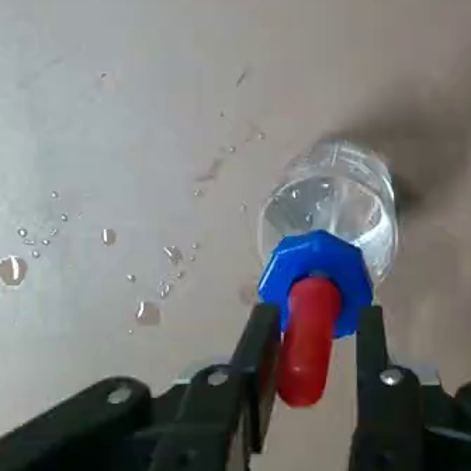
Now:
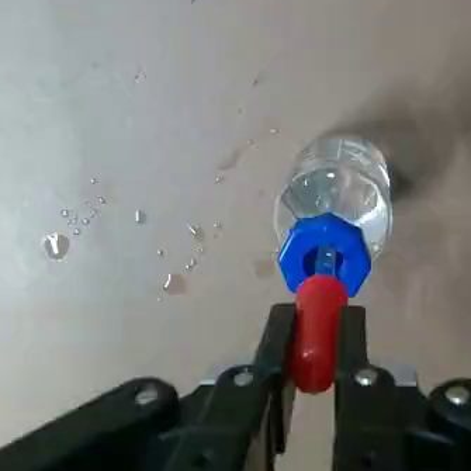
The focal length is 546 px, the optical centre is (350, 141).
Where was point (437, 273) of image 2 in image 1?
[448, 299]
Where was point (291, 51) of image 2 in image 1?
[280, 45]
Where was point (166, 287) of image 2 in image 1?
[139, 317]
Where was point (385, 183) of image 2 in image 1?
[389, 195]
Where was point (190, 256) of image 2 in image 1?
[165, 282]
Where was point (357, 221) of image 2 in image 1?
[356, 240]
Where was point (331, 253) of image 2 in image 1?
[324, 278]
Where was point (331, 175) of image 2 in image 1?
[324, 185]
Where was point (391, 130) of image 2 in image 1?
[395, 136]
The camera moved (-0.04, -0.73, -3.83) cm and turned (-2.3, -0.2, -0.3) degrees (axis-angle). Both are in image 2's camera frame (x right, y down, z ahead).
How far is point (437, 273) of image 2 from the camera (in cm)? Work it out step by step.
In image 1: (448, 299)
Lens distortion: small
With the camera's turn undone = (448, 299) rotated by (2.3, 0.2, 0.3) degrees = (448, 276)
Shift in x = 448 - 437 = 11 px
Pixels from centre = 448 - 350 = 98 px
Depth = (focal length * move right - pixels from centre * move ahead) / shift = (546 * (-0.04) - 98 * (-3.83)) / 11 = (-21.84 - (-375.34)) / 11 = 353.5 / 11 = 32.1 cm
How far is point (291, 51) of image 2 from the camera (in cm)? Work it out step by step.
In image 1: (280, 45)
Lens distortion: small
With the camera's turn undone = (280, 45) rotated by (2.3, 0.2, 0.3) degrees = (282, 22)
Shift in y = 22 - 51 = -29 px
Pixels from centre = 22 - 141 = -119 px
Depth = (focal length * move down - pixels from centre * move ahead) / shift = (546 * (-0.73) - (-119) * (-3.83)) / (-29) = (-398.58 - 455.77) / (-29) = -854.35 / (-29) = 29.5 cm
